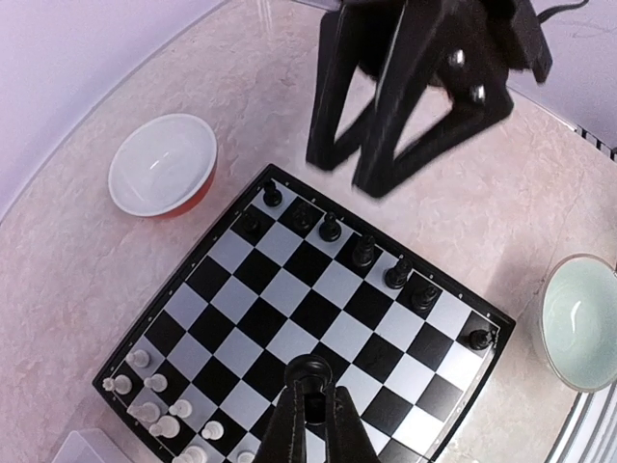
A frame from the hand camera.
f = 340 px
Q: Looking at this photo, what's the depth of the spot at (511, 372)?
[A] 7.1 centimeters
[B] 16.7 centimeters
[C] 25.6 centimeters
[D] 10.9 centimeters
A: [C]
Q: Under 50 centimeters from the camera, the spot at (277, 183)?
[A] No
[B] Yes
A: [B]
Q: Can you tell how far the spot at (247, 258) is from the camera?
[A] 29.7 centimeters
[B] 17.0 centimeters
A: [A]
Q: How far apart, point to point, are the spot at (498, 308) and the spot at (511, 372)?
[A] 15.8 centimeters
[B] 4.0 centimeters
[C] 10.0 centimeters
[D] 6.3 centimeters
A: [D]
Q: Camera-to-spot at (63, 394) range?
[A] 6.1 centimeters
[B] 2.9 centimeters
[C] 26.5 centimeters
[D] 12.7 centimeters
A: [C]
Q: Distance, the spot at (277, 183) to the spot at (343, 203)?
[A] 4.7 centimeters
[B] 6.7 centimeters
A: [B]
